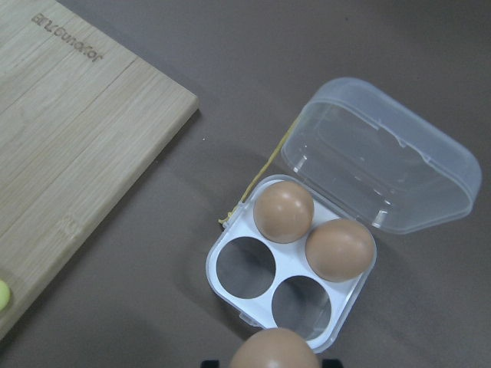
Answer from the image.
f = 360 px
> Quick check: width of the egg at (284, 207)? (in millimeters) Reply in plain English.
Width-wise, the egg at (284, 207) comes in at 42 mm.
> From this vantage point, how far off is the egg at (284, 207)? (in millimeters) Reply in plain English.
The egg at (284, 207) is at a depth of 240 mm.
